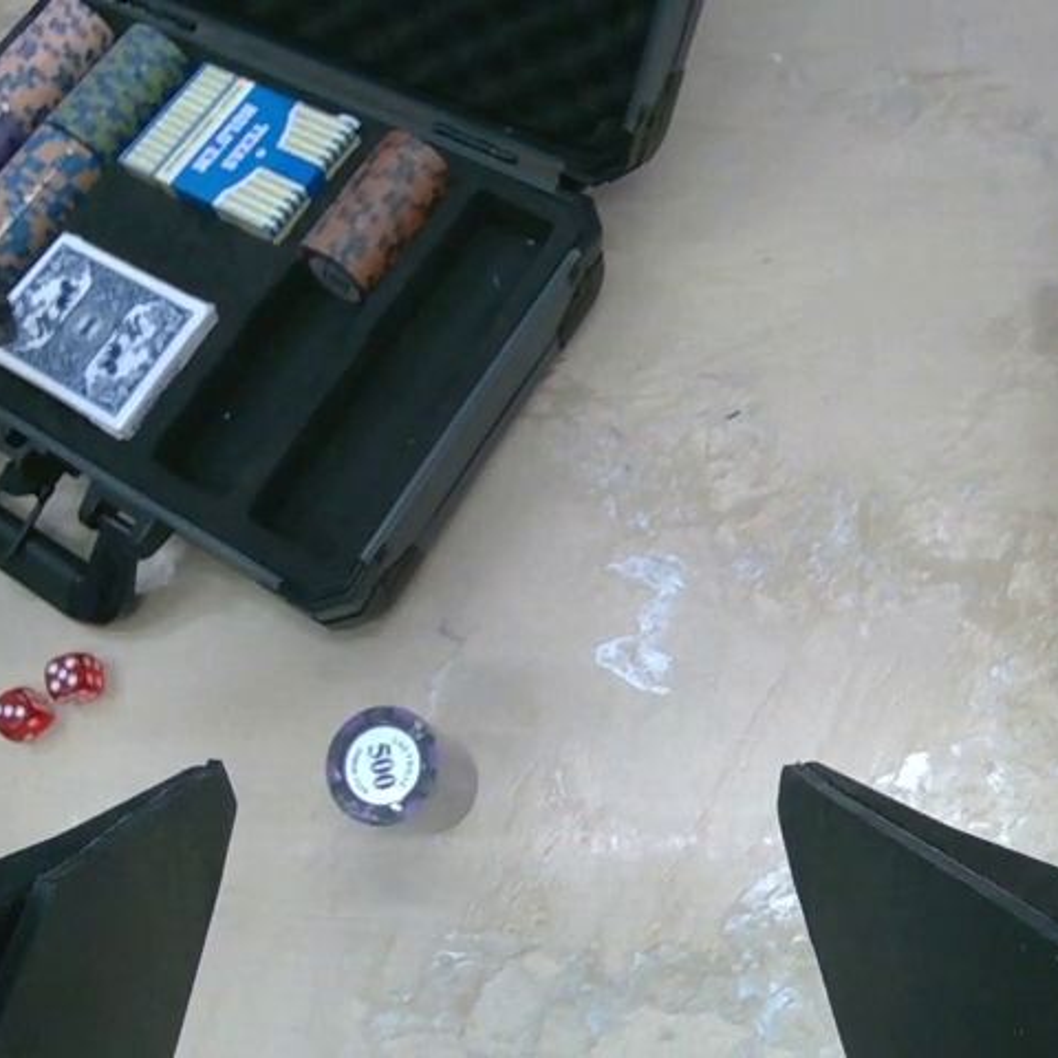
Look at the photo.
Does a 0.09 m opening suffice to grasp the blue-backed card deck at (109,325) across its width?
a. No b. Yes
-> b.
